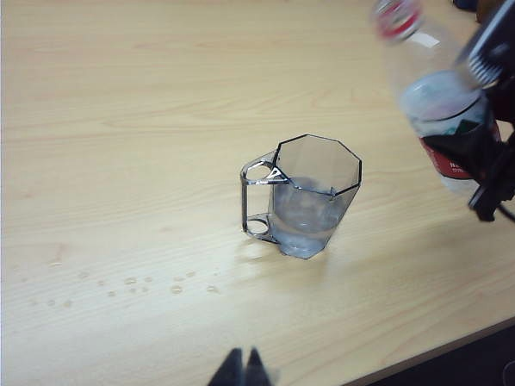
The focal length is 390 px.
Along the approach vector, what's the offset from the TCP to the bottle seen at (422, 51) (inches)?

About 10.5in.

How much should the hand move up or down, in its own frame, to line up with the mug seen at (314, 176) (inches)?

Move the gripper 3.3in down.

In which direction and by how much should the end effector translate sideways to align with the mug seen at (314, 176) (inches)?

Close to 1.5in right.

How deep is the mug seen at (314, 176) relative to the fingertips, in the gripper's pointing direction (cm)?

29.6cm or so.

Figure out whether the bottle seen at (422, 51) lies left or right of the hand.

Right, that's it.

